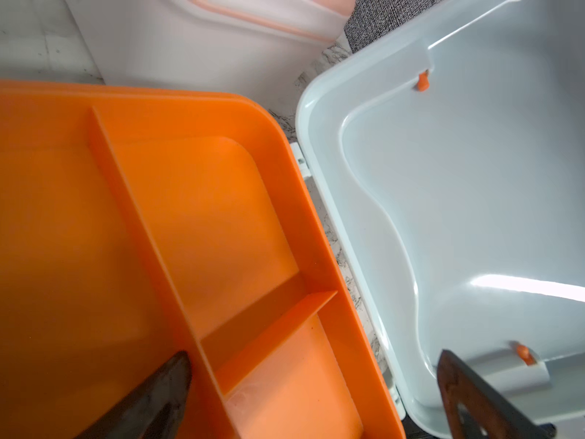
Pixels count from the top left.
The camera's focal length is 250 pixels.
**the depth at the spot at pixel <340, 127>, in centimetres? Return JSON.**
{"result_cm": 17.6}

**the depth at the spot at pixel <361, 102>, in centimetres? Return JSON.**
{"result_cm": 17.1}

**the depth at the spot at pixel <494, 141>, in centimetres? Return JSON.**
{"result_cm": 14.9}

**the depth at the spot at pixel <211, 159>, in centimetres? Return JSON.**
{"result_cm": 15.3}

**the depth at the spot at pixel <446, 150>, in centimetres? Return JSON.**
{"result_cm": 15.9}

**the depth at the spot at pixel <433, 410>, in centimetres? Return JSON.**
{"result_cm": 18.0}

